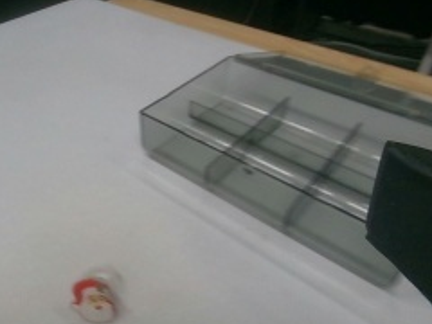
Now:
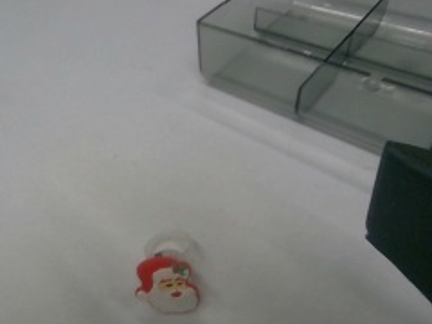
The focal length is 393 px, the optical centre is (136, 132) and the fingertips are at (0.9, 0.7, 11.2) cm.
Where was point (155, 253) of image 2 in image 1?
[88, 278]
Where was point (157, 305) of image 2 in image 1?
[85, 315]
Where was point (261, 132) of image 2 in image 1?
[182, 197]
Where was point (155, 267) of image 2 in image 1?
[84, 286]
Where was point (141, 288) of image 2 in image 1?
[74, 302]
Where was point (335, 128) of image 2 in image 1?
[234, 198]
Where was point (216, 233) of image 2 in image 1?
[136, 268]
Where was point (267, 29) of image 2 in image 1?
[199, 117]
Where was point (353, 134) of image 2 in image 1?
[244, 203]
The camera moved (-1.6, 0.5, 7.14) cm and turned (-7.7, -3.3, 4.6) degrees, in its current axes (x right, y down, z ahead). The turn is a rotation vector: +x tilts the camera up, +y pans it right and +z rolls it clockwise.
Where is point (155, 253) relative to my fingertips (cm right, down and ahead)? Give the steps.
In image 1: (88, 278)
Lens distortion: small
Corrected for the turn = (88, 278) rotated by (7.7, 3.3, -4.6) degrees = (122, 222)
Parallax in x = 122 - 155 = -33 px
Pixels from centre = 122 - 136 = -14 px
Depth = (focal length * move right - pixels from centre * move ahead) / parallax = (393 * (-1.6) - (-14) * 7.14) / (-33) = (-628.8 - (-99.96)) / (-33) = -528.84 / (-33) = 16.0 cm
Right of the camera = (x - centre x) * depth / focal length = (155 - 136) * 16.0 / 393 = 0.8 cm
Down from the camera = (y - centre y) * depth / focal length = (253 - 132) * 16.0 / 393 = 4.9 cm
From the fingertips = (right, down, depth) - fingertips = (0.8, 4.9, 16.0) - (0.9, 0.7, 11.2) = (-0.1, 4.2, 4.8) cm
Between the fingers? no
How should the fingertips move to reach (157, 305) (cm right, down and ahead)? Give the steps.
In image 1: (85, 315)
Lens distortion: small
Corrected for the turn = (85, 315) rotated by (7.7, 3.3, -4.6) degrees = (122, 256)
Parallax in y = 256 - 305 = -49 px
Pixels from centre = 256 - 132 = 124 px
Depth = (focal length * move down - pixels from centre * move ahead) / parallax = (393 * 0.5 - 124 * 7.14) / (-49) = (196.5 - 885.36) / (-49) = -688.86 / (-49) = 14.1 cm
Right of the camera = (x - centre x) * depth / focal length = (157 - 136) * 14.1 / 393 = 0.8 cm
Down from the camera = (y - centre y) * depth / focal length = (305 - 132) * 14.1 / 393 = 6.2 cm
From the fingertips = (right, down, depth) - fingertips = (0.8, 6.2, 14.1) - (0.9, 0.7, 11.2) = (-0.1, 5.5, 2.9) cm
Between the fingers? no
